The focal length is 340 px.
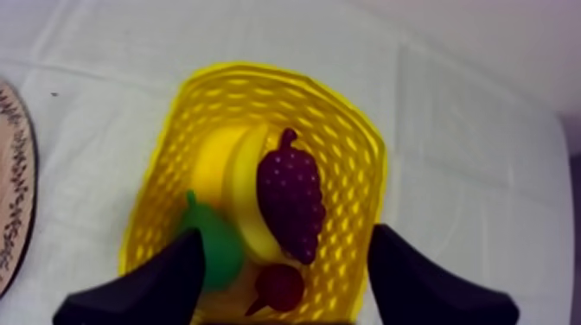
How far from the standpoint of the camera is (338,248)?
29.0 cm

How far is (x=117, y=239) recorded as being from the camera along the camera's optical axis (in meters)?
0.280

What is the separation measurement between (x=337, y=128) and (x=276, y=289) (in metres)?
0.150

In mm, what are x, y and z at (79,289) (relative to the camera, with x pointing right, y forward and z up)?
(-210, 254, -120)

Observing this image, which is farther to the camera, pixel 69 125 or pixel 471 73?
pixel 471 73

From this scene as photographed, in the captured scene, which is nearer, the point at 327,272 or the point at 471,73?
the point at 327,272

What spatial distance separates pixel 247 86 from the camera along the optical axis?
0.275 meters

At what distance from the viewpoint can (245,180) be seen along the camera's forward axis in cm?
30.0

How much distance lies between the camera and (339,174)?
32.4 cm

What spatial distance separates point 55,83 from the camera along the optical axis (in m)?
0.294

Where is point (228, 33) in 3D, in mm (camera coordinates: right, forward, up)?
(-85, 373, 155)

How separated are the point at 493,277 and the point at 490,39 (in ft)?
1.188

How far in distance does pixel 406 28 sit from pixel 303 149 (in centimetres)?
28.5

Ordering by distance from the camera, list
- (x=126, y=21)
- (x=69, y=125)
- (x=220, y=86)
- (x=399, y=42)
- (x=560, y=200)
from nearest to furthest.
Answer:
1. (x=220, y=86)
2. (x=69, y=125)
3. (x=126, y=21)
4. (x=399, y=42)
5. (x=560, y=200)

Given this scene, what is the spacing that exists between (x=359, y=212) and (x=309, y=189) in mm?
49

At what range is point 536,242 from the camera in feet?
1.487

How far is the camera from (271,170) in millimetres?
304

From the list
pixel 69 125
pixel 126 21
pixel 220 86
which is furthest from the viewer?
pixel 126 21

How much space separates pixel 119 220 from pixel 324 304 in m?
0.204

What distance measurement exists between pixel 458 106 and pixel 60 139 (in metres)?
0.517

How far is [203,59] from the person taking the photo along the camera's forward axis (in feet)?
1.166

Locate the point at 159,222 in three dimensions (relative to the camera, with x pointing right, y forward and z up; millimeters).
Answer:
(-105, 233, -44)
